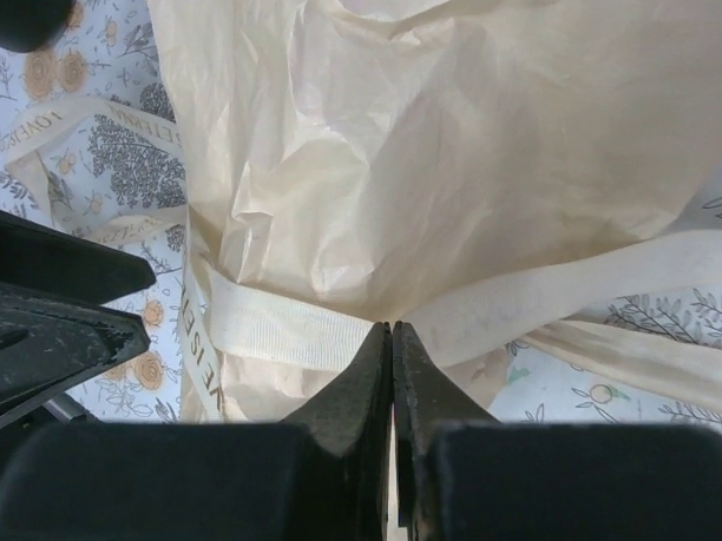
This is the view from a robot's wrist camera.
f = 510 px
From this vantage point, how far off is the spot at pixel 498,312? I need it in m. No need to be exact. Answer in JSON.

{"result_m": 0.17}

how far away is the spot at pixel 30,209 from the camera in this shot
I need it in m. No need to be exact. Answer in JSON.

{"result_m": 0.42}

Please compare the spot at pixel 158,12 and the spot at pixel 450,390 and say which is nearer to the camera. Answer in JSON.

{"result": "spot at pixel 450,390"}

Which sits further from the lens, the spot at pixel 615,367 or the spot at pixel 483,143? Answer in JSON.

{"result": "spot at pixel 615,367"}

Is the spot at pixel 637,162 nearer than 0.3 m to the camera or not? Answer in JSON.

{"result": true}

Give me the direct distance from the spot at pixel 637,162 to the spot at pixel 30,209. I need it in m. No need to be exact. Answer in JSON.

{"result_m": 0.43}

